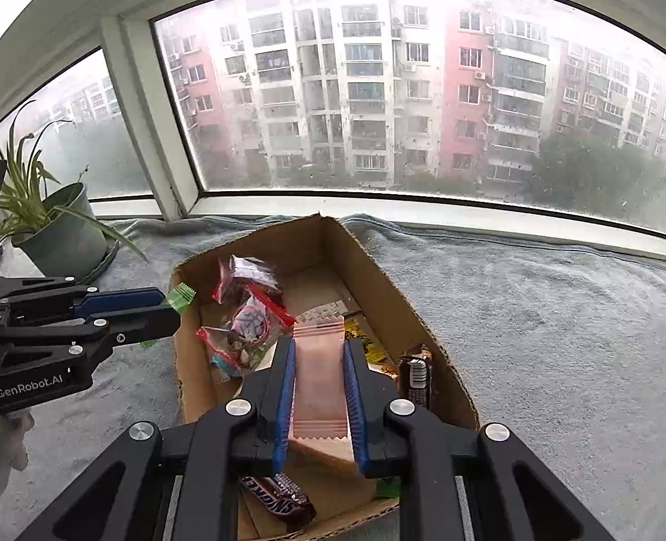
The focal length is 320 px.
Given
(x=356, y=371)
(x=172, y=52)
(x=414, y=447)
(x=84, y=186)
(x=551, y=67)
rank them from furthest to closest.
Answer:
(x=84, y=186) > (x=172, y=52) > (x=551, y=67) > (x=356, y=371) > (x=414, y=447)

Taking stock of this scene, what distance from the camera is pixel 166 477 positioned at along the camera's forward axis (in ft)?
0.20

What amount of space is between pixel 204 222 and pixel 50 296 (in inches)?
11.72

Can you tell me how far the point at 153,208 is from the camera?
17.91 inches

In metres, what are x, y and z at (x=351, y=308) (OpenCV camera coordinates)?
(0.018, 0.036, 0.299)

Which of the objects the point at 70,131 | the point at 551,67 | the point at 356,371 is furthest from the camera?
the point at 70,131

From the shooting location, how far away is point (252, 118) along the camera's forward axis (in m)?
0.36

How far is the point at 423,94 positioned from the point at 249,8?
0.715ft

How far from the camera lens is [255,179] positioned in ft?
1.38

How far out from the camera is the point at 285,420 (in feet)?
0.26

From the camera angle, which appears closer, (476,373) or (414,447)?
(414,447)

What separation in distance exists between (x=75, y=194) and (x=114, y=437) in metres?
0.37

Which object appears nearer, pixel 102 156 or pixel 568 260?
pixel 568 260

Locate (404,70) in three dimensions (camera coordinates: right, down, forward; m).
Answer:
(0.080, -0.213, 0.286)

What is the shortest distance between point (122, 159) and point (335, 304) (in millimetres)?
435

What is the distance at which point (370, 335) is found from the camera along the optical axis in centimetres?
27.8

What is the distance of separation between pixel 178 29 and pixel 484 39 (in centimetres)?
35.3

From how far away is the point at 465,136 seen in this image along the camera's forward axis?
32.3cm

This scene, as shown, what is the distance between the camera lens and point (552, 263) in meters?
0.32

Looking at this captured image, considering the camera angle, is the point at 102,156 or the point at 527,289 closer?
the point at 527,289

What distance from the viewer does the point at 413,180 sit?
379 mm

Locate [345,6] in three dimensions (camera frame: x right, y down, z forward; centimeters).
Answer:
(1.8, -27.2, 24.3)

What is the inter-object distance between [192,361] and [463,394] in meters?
0.20
